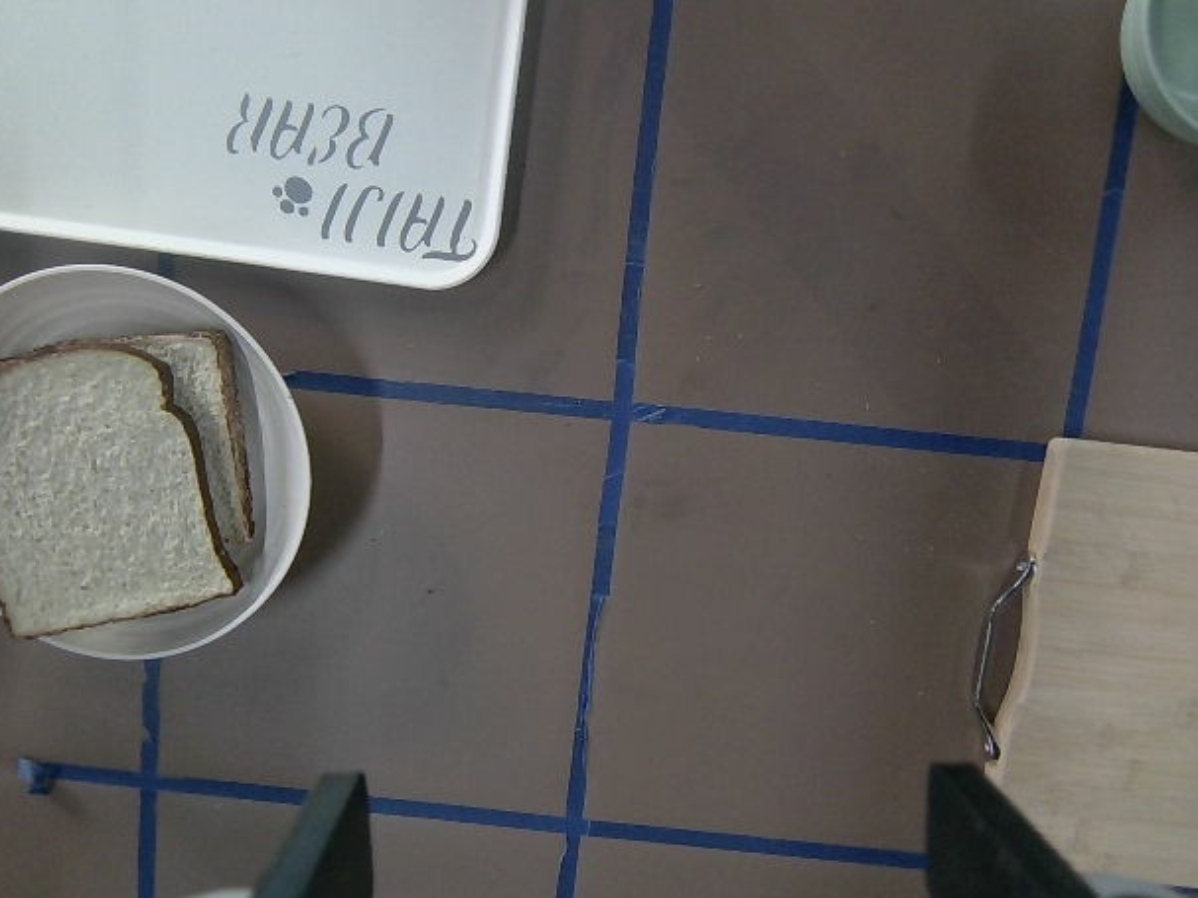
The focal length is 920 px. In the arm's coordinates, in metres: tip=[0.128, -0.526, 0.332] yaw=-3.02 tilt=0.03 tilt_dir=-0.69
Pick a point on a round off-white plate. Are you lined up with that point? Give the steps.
Round off-white plate: pixel (93, 300)
Where the gripper would land: (612, 510)
Gap right in the image: about -0.253 m
Gap up in the image: about 0.115 m
Image right, in the arm's axes = (cos(yaw), sin(yaw)) = (cos(-3.02), sin(-3.02)) = (-0.993, -0.121)
Image up, in the arm's axes = (-sin(yaw), cos(yaw)) = (0.121, -0.993)
Move = gap right * image right + gap up * image up = -0.253 * (-0.993, -0.121) + 0.115 * (0.121, -0.993) = (0.265, -0.084) m
Goal = tip + move = (0.128, -0.526) + (0.265, -0.084) = (0.393, -0.610) m
Length of the move = sqrt(0.265^2 + (-0.084)^2) = 0.278 m
Lined up (within 0.02 m)? 0.278 >= 0.02, so no
